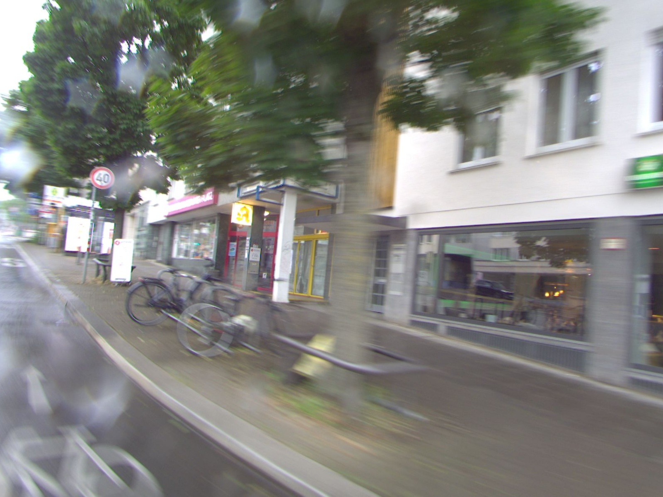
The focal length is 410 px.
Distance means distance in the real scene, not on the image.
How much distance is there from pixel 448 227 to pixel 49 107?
10.8 metres

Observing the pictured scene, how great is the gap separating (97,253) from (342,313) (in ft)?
62.4

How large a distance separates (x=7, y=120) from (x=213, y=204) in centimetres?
2411

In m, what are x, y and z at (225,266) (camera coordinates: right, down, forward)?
(-4.77, 0.80, 18.57)

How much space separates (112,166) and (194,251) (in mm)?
8558

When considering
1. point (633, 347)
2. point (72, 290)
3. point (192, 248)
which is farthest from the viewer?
point (192, 248)

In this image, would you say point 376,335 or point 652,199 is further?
point 376,335

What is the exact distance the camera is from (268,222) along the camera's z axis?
17591mm

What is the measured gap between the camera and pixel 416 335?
955 centimetres

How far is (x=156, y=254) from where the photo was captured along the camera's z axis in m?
26.4

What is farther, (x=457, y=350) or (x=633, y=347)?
(x=457, y=350)

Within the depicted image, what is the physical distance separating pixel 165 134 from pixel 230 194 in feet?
4.15

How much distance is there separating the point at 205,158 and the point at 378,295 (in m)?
7.43

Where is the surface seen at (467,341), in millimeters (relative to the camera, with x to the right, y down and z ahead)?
(3035, 1998, 9000)

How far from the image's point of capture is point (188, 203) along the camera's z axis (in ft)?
64.1

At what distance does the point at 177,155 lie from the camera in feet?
19.5

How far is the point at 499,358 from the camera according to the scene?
7887 millimetres

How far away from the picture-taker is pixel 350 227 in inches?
169

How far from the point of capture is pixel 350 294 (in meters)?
4.21

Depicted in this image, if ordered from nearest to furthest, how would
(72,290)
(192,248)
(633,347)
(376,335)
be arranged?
1. (633,347)
2. (376,335)
3. (72,290)
4. (192,248)

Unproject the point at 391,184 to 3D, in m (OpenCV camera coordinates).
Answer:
(1.69, -1.74, 11.51)

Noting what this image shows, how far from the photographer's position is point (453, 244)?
37.7 ft

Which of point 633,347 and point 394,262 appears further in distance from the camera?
point 394,262
